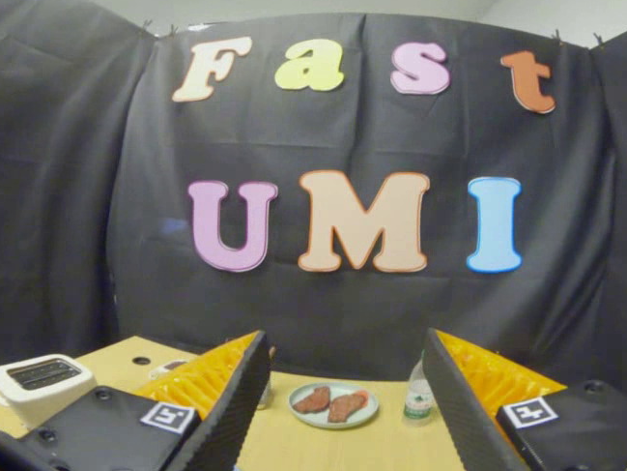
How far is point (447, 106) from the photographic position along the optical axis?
2.613ft

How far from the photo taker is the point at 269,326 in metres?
0.885

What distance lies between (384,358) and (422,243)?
1.282ft

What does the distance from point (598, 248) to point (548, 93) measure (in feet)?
1.985

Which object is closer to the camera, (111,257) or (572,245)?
(572,245)

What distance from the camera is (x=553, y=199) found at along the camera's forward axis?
725 mm

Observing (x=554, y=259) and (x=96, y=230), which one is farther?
(x=96, y=230)

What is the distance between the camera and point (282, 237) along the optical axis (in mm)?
873

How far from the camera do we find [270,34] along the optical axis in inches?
36.18

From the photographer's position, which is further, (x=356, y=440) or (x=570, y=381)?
(x=570, y=381)

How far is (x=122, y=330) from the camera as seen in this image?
0.959 metres

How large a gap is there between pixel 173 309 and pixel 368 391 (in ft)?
2.137

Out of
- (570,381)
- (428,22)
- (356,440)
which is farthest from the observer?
(428,22)

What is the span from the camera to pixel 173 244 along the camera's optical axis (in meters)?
0.933

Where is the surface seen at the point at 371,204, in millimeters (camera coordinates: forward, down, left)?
(829, -94, -153)

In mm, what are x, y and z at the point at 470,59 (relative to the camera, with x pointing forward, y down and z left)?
(778, -650, -490)

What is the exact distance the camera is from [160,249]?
3.082ft

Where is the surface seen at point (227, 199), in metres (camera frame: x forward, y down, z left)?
(0.905, -0.117, 0.255)

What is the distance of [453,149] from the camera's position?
0.793m

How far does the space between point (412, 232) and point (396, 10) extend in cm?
204.8

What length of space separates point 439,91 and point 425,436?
40.87 inches

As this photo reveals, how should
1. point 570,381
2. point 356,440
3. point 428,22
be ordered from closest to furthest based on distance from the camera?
point 356,440 < point 570,381 < point 428,22

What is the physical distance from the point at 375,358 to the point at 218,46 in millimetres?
1327
